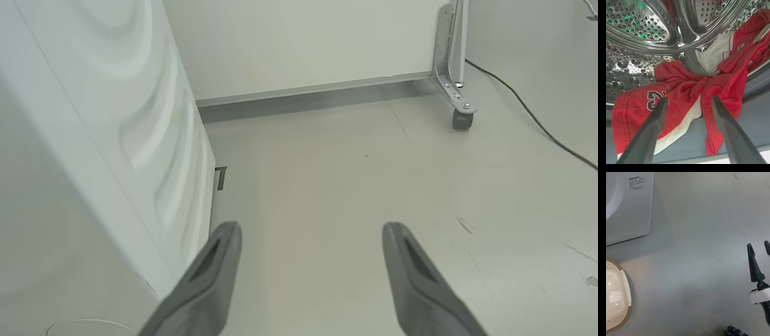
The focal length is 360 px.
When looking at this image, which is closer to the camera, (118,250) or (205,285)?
(205,285)

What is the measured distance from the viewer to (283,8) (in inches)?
33.27

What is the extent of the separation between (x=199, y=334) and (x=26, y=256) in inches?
14.36

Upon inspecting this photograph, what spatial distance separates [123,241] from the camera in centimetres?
35.5

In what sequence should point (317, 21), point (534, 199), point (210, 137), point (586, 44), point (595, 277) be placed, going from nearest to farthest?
point (595, 277), point (534, 199), point (317, 21), point (210, 137), point (586, 44)

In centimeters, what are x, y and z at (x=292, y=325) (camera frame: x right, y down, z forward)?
(-1.1, 24.2, 53.2)

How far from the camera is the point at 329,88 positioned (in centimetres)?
96.9

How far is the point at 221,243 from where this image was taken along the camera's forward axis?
99 millimetres

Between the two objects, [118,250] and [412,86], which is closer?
[118,250]

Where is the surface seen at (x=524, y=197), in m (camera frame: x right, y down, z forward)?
(0.431, 0.055, 0.693)

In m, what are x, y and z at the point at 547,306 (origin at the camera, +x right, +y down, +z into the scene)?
(0.367, 0.202, 0.506)

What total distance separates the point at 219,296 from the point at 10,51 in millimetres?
270

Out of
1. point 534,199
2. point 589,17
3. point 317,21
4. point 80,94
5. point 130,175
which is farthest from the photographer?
point 589,17

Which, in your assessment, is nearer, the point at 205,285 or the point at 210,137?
the point at 205,285

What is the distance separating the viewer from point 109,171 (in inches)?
14.05

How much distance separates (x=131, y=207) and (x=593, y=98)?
1.105m

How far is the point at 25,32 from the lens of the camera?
276 millimetres

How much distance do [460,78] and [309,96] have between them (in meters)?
0.418

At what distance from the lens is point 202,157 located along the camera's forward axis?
0.777m

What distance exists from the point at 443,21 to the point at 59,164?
0.861 metres

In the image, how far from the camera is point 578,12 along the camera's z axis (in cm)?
147.0

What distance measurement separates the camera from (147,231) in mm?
416

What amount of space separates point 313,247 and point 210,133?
1.736ft
